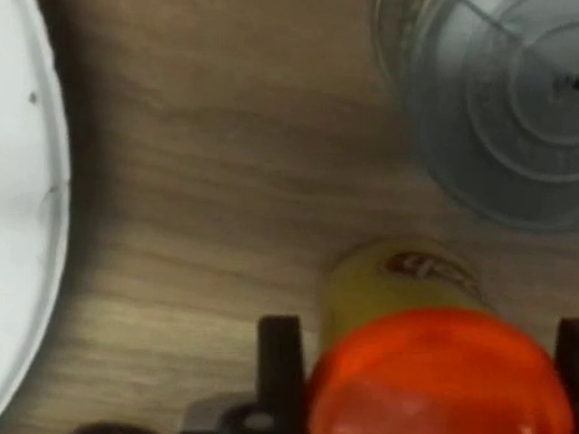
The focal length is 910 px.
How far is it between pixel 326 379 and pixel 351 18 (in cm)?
7.6

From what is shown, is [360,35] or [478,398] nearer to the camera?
[478,398]

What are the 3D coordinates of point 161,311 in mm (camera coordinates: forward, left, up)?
(212, 30, -22)

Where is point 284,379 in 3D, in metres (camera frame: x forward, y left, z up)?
(0.137, 0.001, -0.025)

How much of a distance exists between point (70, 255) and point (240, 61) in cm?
6.0

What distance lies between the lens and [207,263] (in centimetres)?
20.8

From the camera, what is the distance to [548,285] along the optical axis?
0.209 m

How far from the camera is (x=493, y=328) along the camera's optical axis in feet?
0.508

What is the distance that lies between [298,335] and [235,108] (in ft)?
0.201

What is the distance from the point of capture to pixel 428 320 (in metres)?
0.154

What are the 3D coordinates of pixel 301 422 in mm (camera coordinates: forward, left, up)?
(125, -2, -28)

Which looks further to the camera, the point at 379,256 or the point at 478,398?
the point at 379,256

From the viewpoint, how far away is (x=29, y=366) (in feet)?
0.650

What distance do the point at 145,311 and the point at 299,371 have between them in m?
0.080

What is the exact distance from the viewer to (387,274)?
18.2cm

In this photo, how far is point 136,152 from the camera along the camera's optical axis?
0.198m

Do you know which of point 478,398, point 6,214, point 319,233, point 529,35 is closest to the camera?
point 529,35

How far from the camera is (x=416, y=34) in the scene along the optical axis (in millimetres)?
128

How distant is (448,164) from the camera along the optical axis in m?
0.131

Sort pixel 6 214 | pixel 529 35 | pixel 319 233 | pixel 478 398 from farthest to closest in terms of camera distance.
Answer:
pixel 319 233
pixel 6 214
pixel 478 398
pixel 529 35

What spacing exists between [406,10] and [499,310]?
0.090m

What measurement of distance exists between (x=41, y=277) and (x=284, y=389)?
0.246 ft

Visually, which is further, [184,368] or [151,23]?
[184,368]
